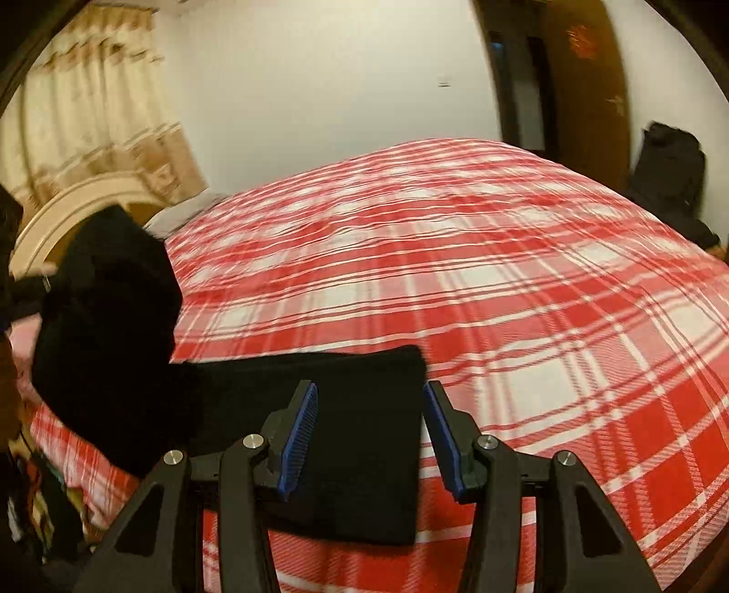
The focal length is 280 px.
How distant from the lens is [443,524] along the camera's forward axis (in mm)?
117

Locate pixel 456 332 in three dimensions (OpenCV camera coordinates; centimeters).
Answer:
(7.7, 1.6, 23.4)

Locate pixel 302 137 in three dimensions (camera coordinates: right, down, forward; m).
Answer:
(-0.524, -1.423, 1.891)

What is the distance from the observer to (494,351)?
0.201 meters

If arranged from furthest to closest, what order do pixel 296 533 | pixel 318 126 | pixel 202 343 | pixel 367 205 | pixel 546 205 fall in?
pixel 318 126 > pixel 367 205 > pixel 546 205 > pixel 202 343 > pixel 296 533

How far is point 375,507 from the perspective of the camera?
0.448 ft

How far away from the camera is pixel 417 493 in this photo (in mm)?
136

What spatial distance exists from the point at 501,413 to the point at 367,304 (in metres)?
0.186

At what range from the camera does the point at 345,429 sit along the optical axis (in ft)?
0.599

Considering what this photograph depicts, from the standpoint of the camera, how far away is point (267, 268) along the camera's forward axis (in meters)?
0.466

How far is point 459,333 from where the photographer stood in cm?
23.3

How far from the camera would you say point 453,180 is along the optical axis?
0.605 metres

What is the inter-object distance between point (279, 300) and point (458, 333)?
0.800 feet

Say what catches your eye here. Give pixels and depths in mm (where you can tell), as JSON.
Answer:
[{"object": "pants", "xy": [346, 411], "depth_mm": 194}, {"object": "red plaid bed", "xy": [501, 283], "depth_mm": 275}, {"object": "brown door", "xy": [588, 78]}, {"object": "black bag", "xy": [670, 164]}]

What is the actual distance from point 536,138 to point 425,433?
4.559 m

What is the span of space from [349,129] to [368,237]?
1.964 metres

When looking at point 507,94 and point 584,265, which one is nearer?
point 584,265

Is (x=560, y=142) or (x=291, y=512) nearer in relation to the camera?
(x=291, y=512)
